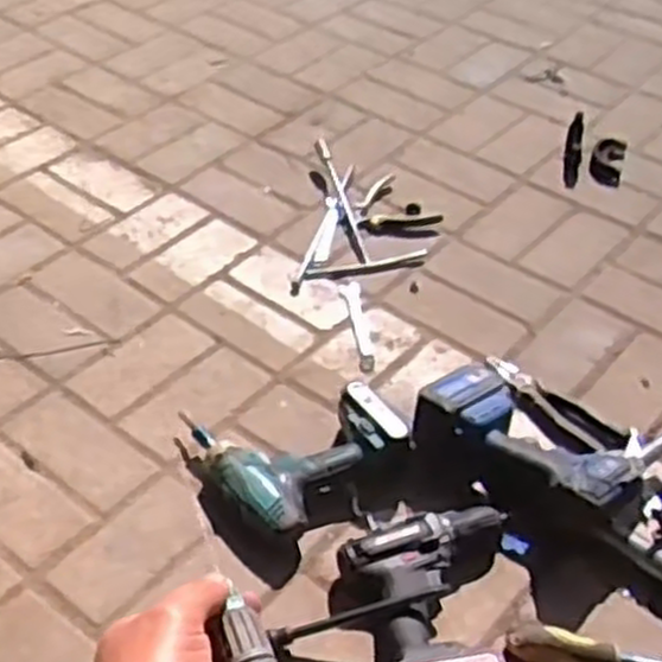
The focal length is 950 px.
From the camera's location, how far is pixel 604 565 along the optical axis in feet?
3.228

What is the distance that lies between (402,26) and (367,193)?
55.1 cm

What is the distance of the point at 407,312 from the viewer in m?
1.281

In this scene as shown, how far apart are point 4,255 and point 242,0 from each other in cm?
85.1

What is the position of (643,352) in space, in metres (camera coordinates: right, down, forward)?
(0.392, 0.029, 1.223)

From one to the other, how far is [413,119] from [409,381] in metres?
0.610

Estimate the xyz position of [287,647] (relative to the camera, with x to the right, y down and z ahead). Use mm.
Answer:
(-42, 305, 898)

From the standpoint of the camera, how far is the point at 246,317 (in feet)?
4.128

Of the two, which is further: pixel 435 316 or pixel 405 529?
pixel 435 316

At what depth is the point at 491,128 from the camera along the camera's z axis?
5.205 ft

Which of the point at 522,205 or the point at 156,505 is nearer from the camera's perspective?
the point at 156,505

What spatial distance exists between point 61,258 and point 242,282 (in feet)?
0.857

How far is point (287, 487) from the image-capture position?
1.000 m

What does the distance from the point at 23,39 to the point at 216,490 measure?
43.30 inches

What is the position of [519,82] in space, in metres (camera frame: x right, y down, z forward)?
(0.325, -0.431, 1.705)

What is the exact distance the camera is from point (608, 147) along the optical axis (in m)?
1.505

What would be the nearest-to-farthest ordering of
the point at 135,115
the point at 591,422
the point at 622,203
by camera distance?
the point at 591,422 < the point at 622,203 < the point at 135,115

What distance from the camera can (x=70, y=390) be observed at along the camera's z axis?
1148 millimetres

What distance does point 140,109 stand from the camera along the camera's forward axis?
62.85 inches

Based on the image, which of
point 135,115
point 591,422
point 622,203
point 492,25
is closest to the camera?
point 591,422

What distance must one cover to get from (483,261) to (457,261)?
1.42 inches

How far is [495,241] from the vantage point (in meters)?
1.373
